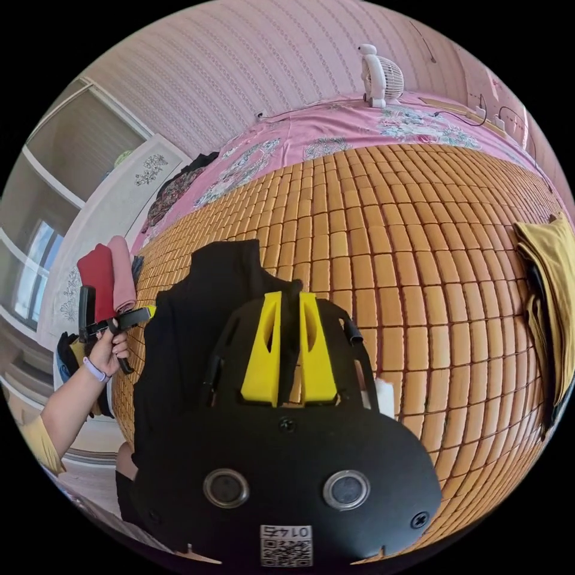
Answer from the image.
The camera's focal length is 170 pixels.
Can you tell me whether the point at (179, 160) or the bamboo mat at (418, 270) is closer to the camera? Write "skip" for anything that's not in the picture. the bamboo mat at (418, 270)
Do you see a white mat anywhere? no
